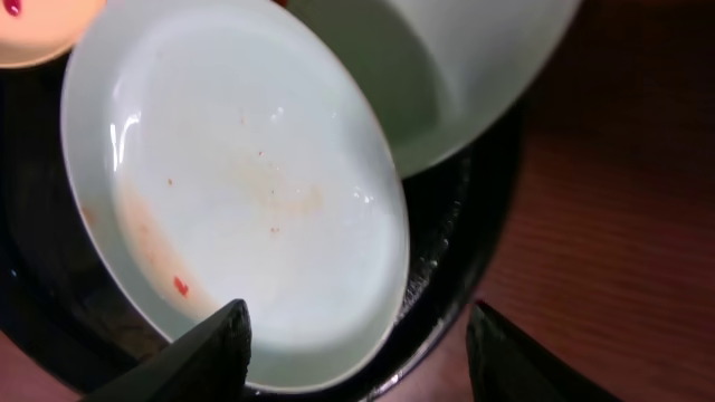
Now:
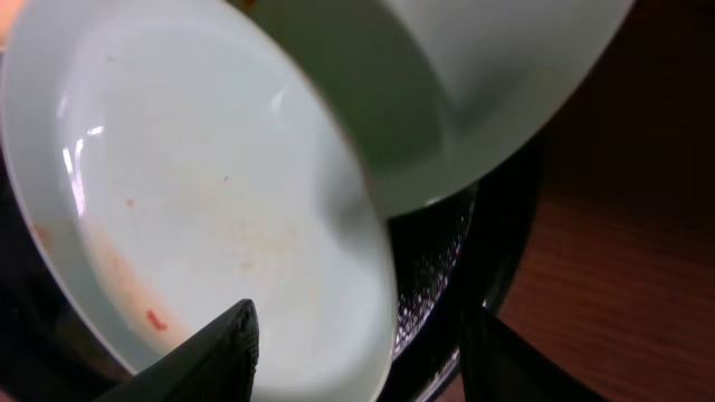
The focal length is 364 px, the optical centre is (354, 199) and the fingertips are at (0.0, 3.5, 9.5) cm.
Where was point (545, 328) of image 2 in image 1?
[530, 282]
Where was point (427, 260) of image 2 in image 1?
[427, 225]
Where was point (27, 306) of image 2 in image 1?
[66, 293]
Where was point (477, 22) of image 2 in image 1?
[467, 22]
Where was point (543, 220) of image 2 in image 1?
[525, 186]
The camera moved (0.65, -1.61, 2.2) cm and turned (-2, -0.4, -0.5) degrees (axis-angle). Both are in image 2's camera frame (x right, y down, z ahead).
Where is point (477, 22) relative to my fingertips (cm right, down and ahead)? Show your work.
Same point in image 1: (467, 22)
Lens distortion: small, but the shift is too small to rely on once the turn is undone
Depth by eye: about 11.7 cm
Right of the camera = (x - centre x) * depth / focal length = (477 - 354) * 11.7 / 364 = 4.0 cm
Down from the camera = (y - centre y) * depth / focal length = (22 - 199) * 11.7 / 364 = -5.7 cm
From the fingertips = (right, down, depth) - fingertips = (4.0, -5.7, 11.7) - (0.0, 3.5, 9.5) = (4.0, -9.2, 2.2) cm
Between the fingers? no
